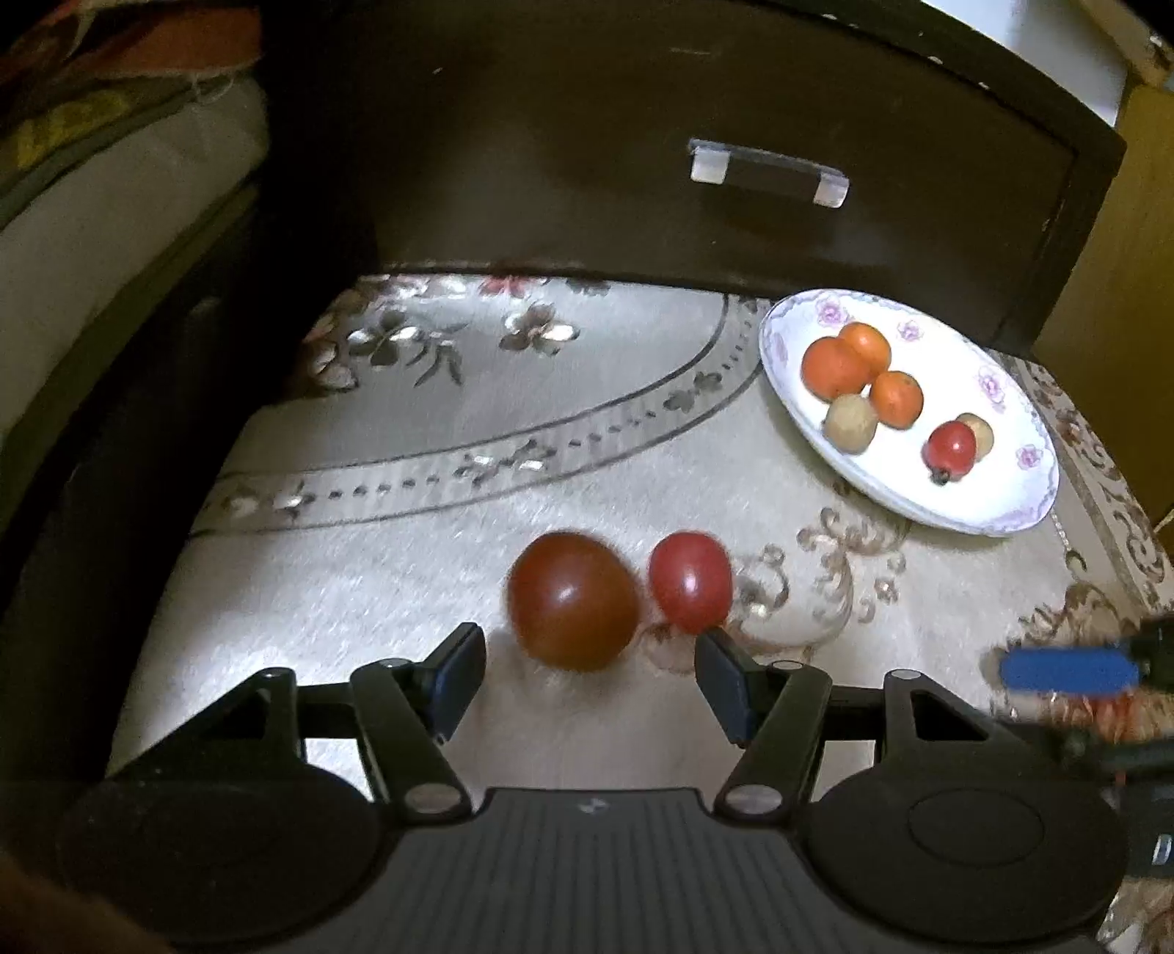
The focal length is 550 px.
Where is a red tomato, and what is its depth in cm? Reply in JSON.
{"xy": [690, 574], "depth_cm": 17.0}
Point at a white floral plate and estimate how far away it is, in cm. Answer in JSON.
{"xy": [1009, 492], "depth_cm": 22.1}
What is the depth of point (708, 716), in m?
0.16
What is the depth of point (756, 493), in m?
0.23
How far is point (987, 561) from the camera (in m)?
0.21
